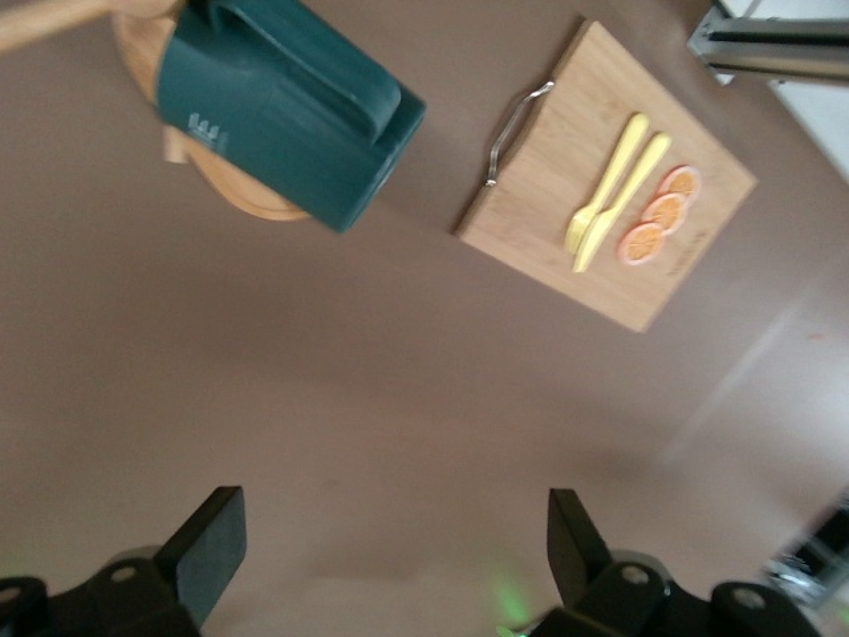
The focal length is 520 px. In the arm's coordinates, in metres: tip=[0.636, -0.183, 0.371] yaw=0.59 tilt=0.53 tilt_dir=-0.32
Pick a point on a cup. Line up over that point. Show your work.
Cup: at (285, 113)
Spot straight below the gripper: (279, 213)
Error right in the picture ≈ -0.006 m
Error up in the picture ≈ 0.110 m
Picture right, in the arm's axes = (cos(yaw), sin(yaw)) = (cos(0.59), sin(0.59)) = (0.831, 0.556)
Picture up, in the arm's axes = (-sin(yaw), cos(yaw)) = (-0.556, 0.831)
Move = error right × picture right + error up × picture up = -0.006 × (0.831, 0.556) + 0.110 × (-0.556, 0.831) = (-0.066, 0.088) m
New position = tip + move = (0.636, -0.183) + (-0.066, 0.088) = (0.570, -0.095) m
Distance to move = √((-0.066)² + 0.088²) = 0.110 m
Lined up already (within 0.02 m)? 0.110 ≥ 0.02, so no
